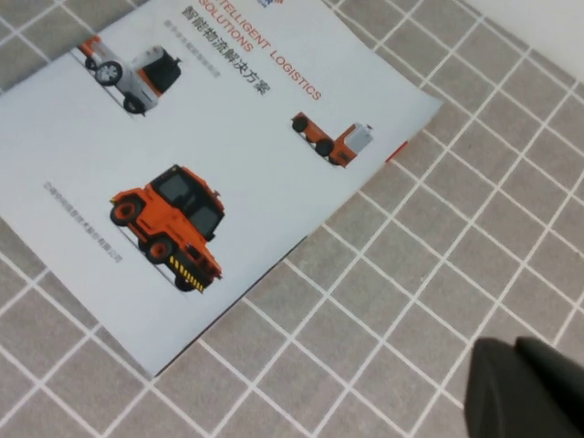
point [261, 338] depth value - 35.5 centimeters
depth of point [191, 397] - 33.6 centimeters
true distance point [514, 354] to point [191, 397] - 26.4 centimeters
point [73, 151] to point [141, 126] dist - 4.8 centimeters
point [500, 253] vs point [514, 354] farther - Point [500, 253]
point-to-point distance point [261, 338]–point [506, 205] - 21.2 centimeters
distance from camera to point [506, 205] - 42.0 centimeters
